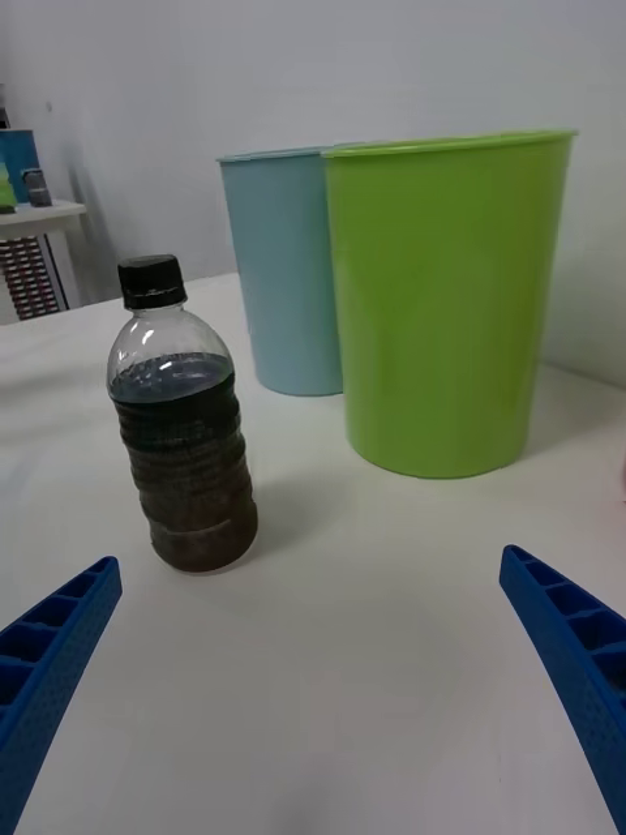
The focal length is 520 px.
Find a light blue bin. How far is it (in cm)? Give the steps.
Pixel: (279, 215)
Edge pixels: (270, 151), (297, 394)
Span in pixels = sqrt((297 - 270)**2 + (394 - 151)**2) = 244 px
Actual span ~ 22.4 cm
Distance from the camera = focal length * actual span / span in pixels = 520 * 22.4 / 244 = 47.7 cm
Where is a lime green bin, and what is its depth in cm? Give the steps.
Pixel: (442, 282)
Edge pixels: (449, 138), (473, 474)
Span in pixels = sqrt((473 - 449)**2 + (474 - 138)**2) = 337 px
Actual span ~ 22.6 cm
Distance from the camera = focal length * actual span / span in pixels = 520 * 22.6 / 337 = 34.9 cm
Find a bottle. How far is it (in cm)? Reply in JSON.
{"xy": [172, 389], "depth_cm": 25.8}
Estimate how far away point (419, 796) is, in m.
0.200
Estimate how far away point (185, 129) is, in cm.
103.9
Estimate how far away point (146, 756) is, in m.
0.222
